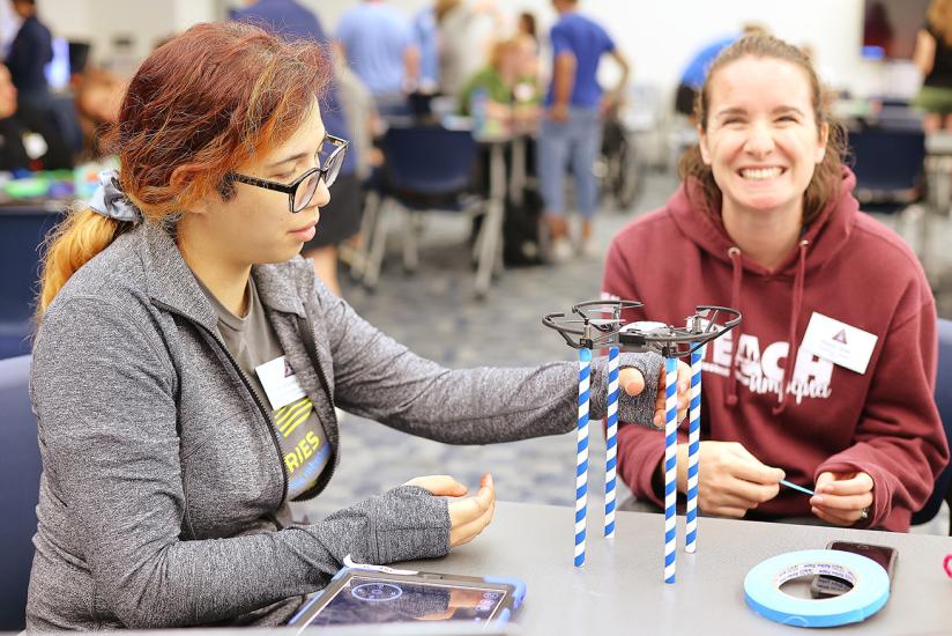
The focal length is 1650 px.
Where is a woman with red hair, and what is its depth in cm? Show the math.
Location: (235, 365)
Opposite edges: (212, 28), (253, 620)
Apparent size = sqrt((253 - 212)^2 + (620 - 28)^2) = 593 px
True size: about 55.7 cm
Depth = focal length * true size / apparent size = 1650 * 55.7 / 593 = 155.0 cm
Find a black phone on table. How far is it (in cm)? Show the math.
Location: (843, 585)
Opposite edges: (810, 590), (890, 547)
Apparent size = sqrt((890 - 810)^2 + (590 - 547)^2) = 91 px
True size: about 7.9 cm
Depth = focal length * true size / apparent size = 1650 * 7.9 / 91 = 143.2 cm
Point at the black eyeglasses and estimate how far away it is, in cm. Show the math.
Location: (307, 177)
Opposite edges: (236, 180), (349, 145)
Apparent size = sqrt((349 - 236)^2 + (180 - 145)^2) = 118 px
True size: about 11.3 cm
Depth = focal length * true size / apparent size = 1650 * 11.3 / 118 = 158.0 cm
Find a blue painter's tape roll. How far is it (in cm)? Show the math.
Location: (817, 608)
Opposite edges: (744, 589), (889, 588)
Apparent size = sqrt((889 - 744)^2 + (589 - 588)^2) = 145 px
True size: about 12.4 cm
Depth = focal length * true size / apparent size = 1650 * 12.4 / 145 = 141.1 cm
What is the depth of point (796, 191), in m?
1.881
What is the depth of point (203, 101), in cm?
152.1
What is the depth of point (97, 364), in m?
1.468
